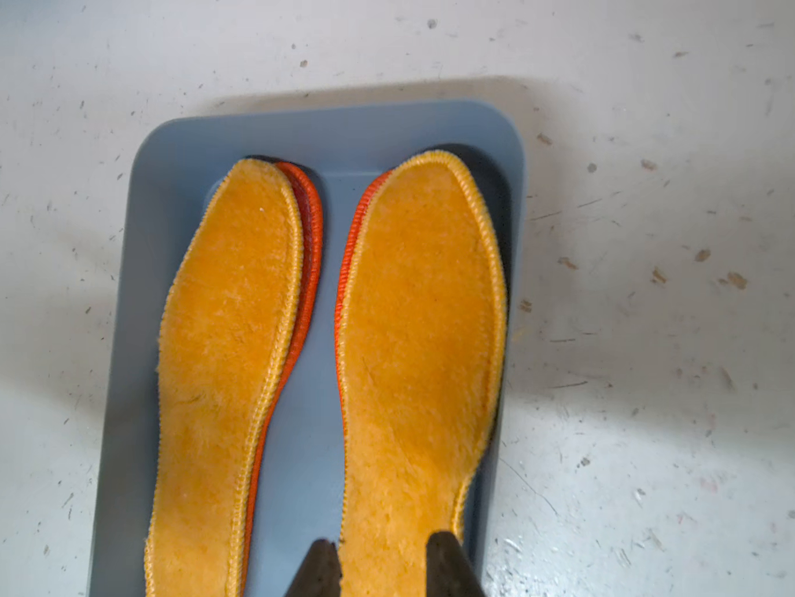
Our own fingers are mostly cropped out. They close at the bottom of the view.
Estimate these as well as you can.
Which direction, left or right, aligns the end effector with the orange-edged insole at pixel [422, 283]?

Right

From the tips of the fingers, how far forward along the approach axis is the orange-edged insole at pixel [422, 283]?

91 mm

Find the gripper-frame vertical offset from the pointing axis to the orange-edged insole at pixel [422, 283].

36 mm up

